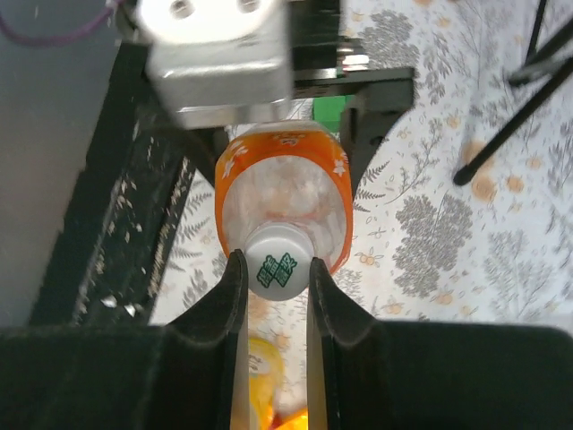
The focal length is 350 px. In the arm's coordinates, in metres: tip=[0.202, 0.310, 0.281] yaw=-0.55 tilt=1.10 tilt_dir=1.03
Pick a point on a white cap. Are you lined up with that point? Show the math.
White cap: pixel (279, 250)
Spot straight below the gripper: (283, 264)
Error right in the image ~ -0.001 m
Error up in the image ~ 0.004 m
Image right, in the arm's axes = (cos(yaw), sin(yaw)) = (cos(-0.55), sin(-0.55)) = (0.853, -0.523)
Image up, in the arm's axes = (-sin(yaw), cos(yaw)) = (0.523, 0.853)
Move = error right * image right + error up * image up = -0.001 * (0.853, -0.523) + 0.004 * (0.523, 0.853) = (0.001, 0.004) m
Target = tip + move = (0.202, 0.310) + (0.001, 0.004) = (0.203, 0.314) m
Length of the move = sqrt(0.001**2 + 0.004**2) = 0.004 m
Lined up (within 0.02 m)? 0.004 < 0.02, so yes
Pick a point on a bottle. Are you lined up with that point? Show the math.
Bottle: pixel (283, 194)
Spot straight below the gripper: (283, 264)
Error right in the image ~ -0.001 m
Error up in the image ~ 0.036 m
Image right, in the arm's axes = (cos(yaw), sin(yaw)) = (cos(-0.55), sin(-0.55)) = (0.853, -0.523)
Image up, in the arm's axes = (-sin(yaw), cos(yaw)) = (0.523, 0.853)
Move = error right * image right + error up * image up = -0.001 * (0.853, -0.523) + 0.036 * (0.523, 0.853) = (0.018, 0.031) m
Target = tip + move = (0.202, 0.310) + (0.018, 0.031) = (0.220, 0.341) m
Length of the move = sqrt(0.018**2 + 0.031**2) = 0.036 m
Lined up (within 0.02 m)? 0.036 >= 0.02, so no
